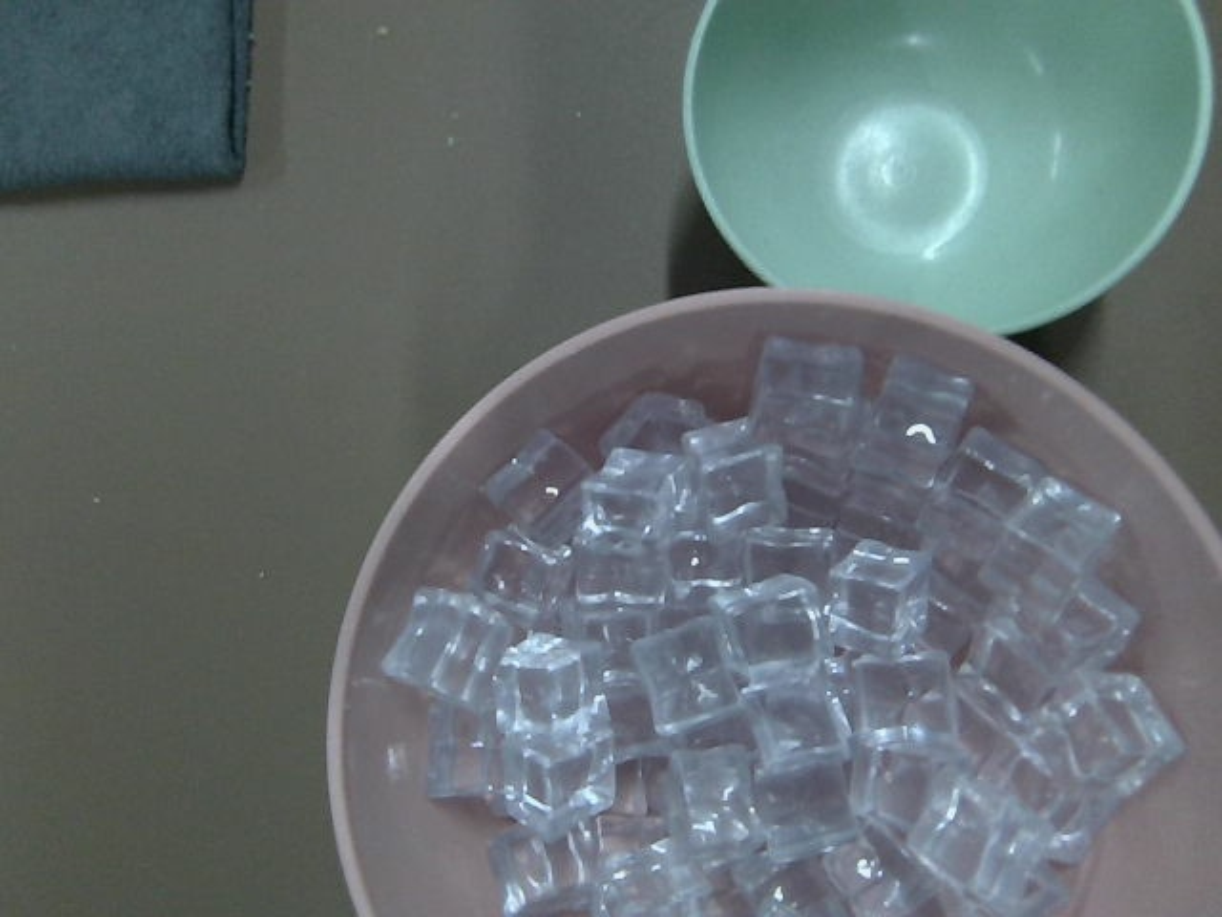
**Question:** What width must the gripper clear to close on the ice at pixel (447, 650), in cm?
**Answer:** 2.6

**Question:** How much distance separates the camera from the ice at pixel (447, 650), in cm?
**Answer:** 23.0

